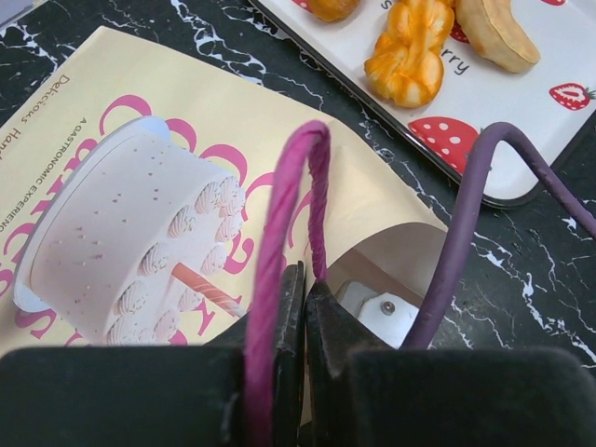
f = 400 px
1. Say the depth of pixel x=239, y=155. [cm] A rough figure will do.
19
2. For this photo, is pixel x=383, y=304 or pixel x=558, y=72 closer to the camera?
pixel x=383, y=304
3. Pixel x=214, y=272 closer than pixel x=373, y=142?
Yes.
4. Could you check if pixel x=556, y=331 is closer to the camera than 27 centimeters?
No.
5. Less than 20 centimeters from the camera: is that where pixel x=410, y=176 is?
No.
